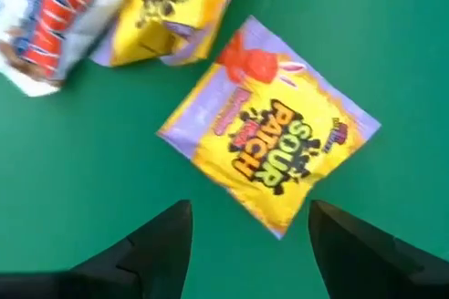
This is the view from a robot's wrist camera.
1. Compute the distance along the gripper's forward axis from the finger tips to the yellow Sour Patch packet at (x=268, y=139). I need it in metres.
0.035 metres
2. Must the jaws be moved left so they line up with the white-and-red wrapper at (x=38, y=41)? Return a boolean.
True
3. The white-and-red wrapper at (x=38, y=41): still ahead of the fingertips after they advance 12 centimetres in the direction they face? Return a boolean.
False
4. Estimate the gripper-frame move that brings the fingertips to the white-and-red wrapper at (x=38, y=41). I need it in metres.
0.096 metres left; 0.060 metres up; 0.049 metres forward
